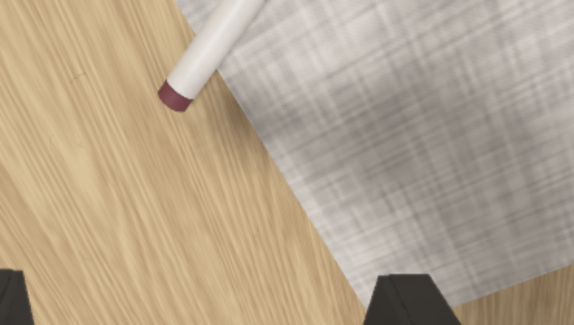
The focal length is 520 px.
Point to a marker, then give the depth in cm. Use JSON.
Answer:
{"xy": [222, 28], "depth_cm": 23.5}

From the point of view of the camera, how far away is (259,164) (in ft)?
0.952

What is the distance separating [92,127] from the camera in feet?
0.864

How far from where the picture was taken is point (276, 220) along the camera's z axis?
0.310 metres

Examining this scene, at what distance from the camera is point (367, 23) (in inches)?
10.33

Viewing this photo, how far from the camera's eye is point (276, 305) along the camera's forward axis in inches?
13.51

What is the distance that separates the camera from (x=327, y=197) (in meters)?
0.306

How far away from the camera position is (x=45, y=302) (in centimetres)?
31.6

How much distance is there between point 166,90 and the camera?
0.246m
